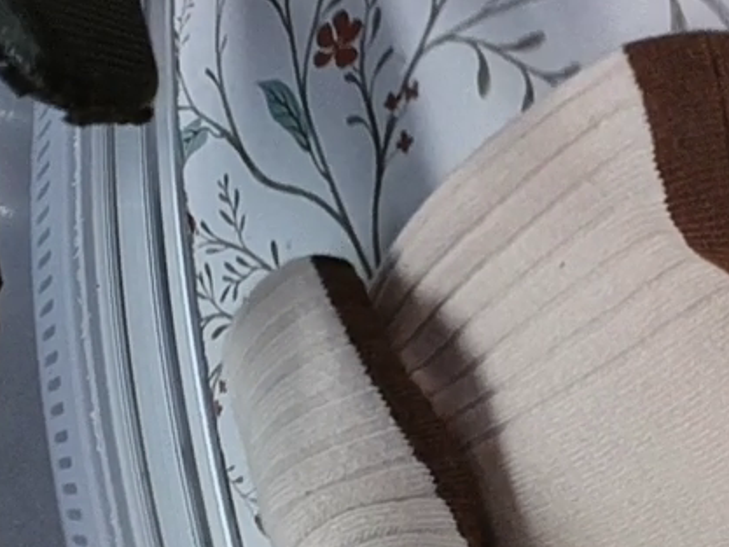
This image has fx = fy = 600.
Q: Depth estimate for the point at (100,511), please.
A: 7.8 inches
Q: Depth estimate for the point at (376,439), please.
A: 3.3 inches
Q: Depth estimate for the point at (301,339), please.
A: 3.6 inches
